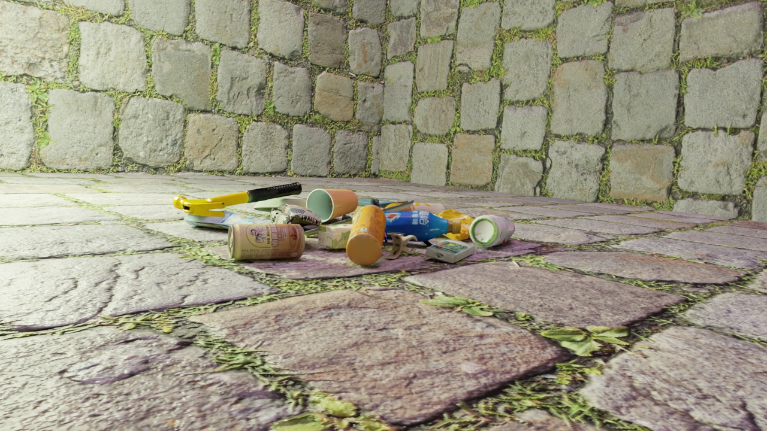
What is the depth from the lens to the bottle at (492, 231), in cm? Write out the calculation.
Edge pixels: (469, 231), (514, 231)
Actual span across the view ≈ 10.0 cm
Apparent span = 514 − 469 = 45 px
Focal length ≈ 550 px
Depth = focal length × actual span / apparent span = 550 × 10.0 / 45 = 122.2 cm
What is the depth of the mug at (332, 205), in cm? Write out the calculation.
Edge pixels: (306, 204), (358, 204)
Actual span across the view ≈ 12.4 cm
Apparent span = 358 − 306 = 52 px
Depth = focal length × actual span / apparent span = 550 × 12.4 / 52 = 131.2 cm
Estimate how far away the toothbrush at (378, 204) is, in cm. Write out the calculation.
Edge pixels: (372, 197), (387, 241)
Actual span across the view ≈ 9.0 cm
Apparent span = √((387 − 372)² + (241 − 197)²) = 46 px
Depth = focal length × actual span / apparent span = 550 × 9.0 / 46 = 107.6 cm
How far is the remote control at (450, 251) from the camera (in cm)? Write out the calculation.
Edge pixels: (428, 246), (469, 255)
Actual span across the view ≈ 7.9 cm
Apparent span = √((469 − 428)² + (255 − 246)²) = 42 px
Depth = focal length × actual span / apparent span = 550 × 7.9 / 42 = 103.5 cm
